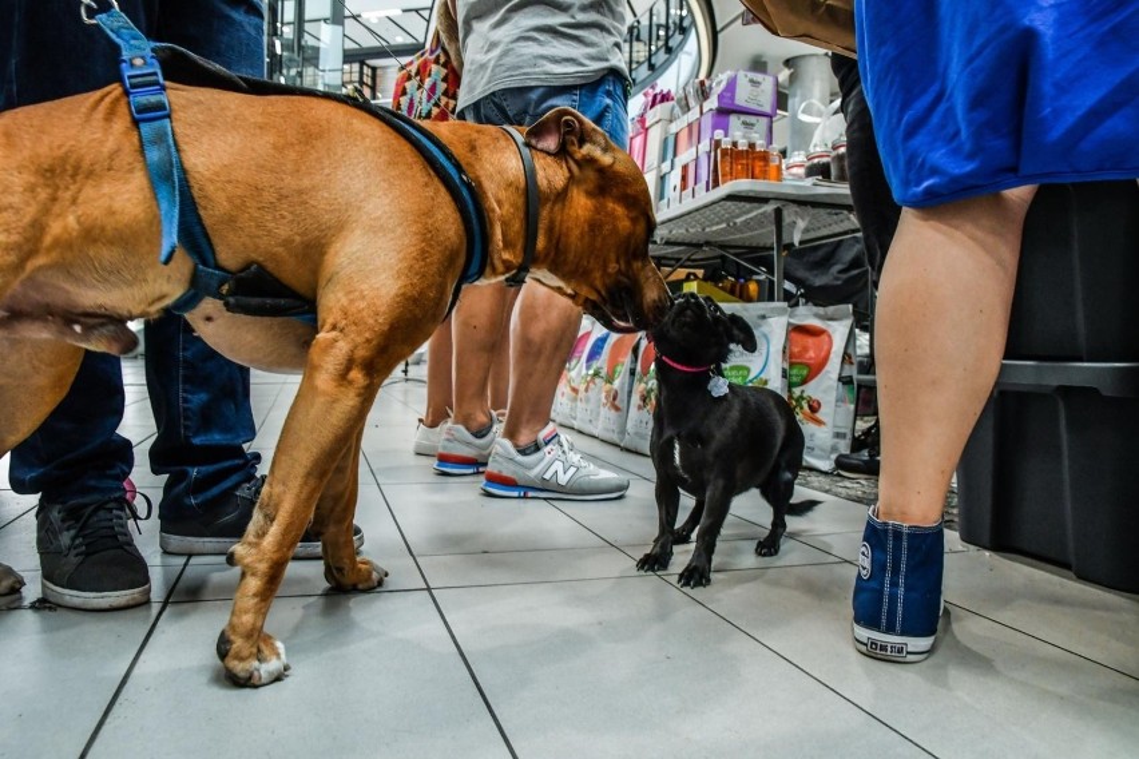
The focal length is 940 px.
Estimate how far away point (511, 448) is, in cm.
172.1
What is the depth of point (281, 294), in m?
0.930
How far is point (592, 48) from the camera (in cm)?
155.3
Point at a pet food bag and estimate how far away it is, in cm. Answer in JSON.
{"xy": [822, 380], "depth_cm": 206.5}
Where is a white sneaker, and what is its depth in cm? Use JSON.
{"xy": [548, 472], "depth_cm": 170.7}
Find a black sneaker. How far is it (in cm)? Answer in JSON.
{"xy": [230, 528], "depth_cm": 125.3}
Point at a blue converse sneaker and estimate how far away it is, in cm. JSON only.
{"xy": [899, 589], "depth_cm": 100.1}
